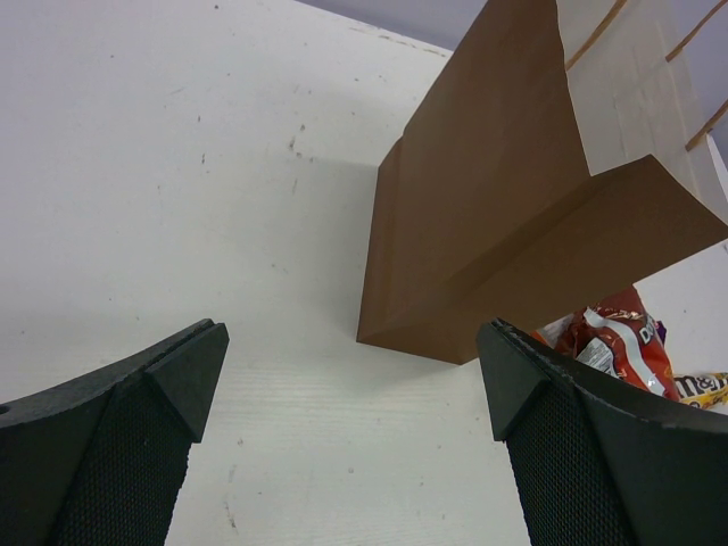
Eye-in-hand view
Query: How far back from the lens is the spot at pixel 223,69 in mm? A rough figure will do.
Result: About 478 mm from the camera.
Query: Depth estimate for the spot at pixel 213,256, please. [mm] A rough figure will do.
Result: Looks like 393 mm.
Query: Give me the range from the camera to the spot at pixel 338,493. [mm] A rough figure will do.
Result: I'd estimate 355 mm.
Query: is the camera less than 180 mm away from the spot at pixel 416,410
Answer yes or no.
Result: No.
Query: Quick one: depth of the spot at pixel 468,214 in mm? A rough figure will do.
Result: That's 276 mm.
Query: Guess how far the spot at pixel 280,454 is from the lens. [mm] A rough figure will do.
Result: Roughly 350 mm.
